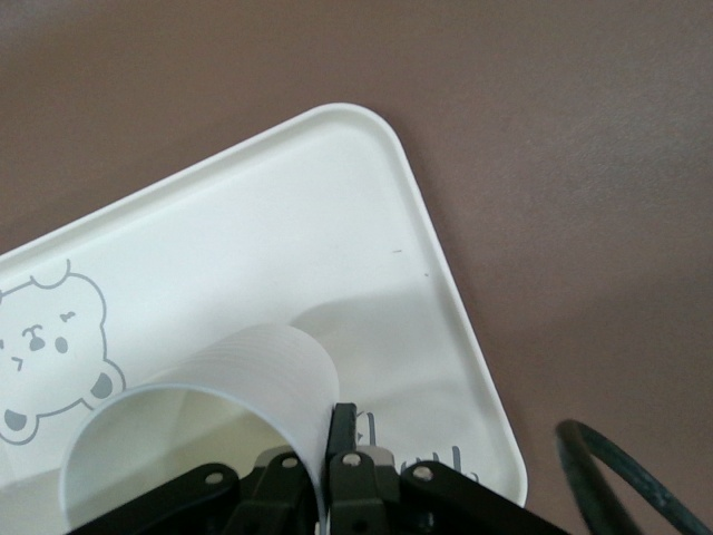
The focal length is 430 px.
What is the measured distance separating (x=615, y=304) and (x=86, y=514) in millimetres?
214

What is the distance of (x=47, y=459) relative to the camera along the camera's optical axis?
0.825 ft

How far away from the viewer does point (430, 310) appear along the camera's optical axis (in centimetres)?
20.8

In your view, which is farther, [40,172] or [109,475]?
[40,172]

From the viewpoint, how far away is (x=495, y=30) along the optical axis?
7.96 inches

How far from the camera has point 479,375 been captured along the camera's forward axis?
205 millimetres

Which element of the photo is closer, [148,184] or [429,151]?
[429,151]

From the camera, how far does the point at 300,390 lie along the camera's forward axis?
0.133 meters

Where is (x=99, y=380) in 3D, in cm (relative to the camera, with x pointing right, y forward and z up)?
(-14.8, 24.4, -6.3)

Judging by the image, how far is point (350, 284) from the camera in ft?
0.705

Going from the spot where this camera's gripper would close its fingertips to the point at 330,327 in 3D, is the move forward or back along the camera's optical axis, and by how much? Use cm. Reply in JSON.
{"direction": "forward", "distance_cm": 5.4}

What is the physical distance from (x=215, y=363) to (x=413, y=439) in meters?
0.125

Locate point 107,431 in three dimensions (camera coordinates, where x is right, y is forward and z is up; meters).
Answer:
(-0.073, 0.123, -0.047)

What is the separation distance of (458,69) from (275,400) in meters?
0.174

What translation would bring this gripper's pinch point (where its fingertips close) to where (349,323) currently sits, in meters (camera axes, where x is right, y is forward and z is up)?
(0.006, 0.052, 0.033)

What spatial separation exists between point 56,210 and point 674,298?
325mm

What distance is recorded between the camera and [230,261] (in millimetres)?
227

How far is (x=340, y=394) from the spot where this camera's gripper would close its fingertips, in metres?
0.054

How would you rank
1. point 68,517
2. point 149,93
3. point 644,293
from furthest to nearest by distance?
point 149,93 > point 644,293 > point 68,517

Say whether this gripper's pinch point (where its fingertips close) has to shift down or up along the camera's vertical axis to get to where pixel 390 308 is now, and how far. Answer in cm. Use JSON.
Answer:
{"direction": "up", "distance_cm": 4.1}

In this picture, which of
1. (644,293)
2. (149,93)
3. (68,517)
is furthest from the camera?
(149,93)

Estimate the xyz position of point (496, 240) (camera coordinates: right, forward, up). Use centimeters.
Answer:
(6.5, 20.5, 1.4)

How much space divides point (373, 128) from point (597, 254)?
0.120 m

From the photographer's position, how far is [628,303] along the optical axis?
19.6 cm

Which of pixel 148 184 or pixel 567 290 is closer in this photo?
pixel 567 290

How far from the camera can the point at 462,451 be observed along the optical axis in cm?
20.7

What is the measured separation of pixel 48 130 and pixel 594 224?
297 mm
